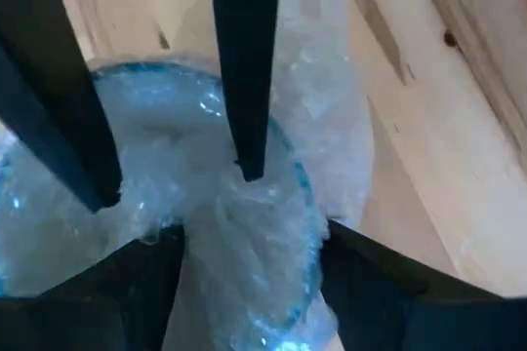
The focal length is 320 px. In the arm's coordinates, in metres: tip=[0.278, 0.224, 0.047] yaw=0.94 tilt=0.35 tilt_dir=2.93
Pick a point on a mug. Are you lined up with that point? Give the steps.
Mug: pixel (7, 263)
Going straight down, the gripper lands at: (251, 230)
Error right in the picture ≈ -0.069 m
Error up in the picture ≈ -0.006 m
Picture right, in the arm's axes = (cos(yaw), sin(yaw)) = (cos(0.94), sin(0.94)) = (0.590, 0.808)
Picture up, in the arm's axes = (-sin(yaw), cos(yaw)) = (-0.808, 0.590)
Move = error right × picture right + error up × picture up = -0.069 × (0.590, 0.808) + (-0.006) × (-0.808, 0.590) = (-0.036, -0.059) m
New position = tip + move = (0.278, 0.224) + (-0.036, -0.059) = (0.242, 0.165) m
Distance to move = √((-0.036)² + (-0.059)²) = 0.069 m
Lined up (within 0.02 m)? 0.069 ≥ 0.02, so no
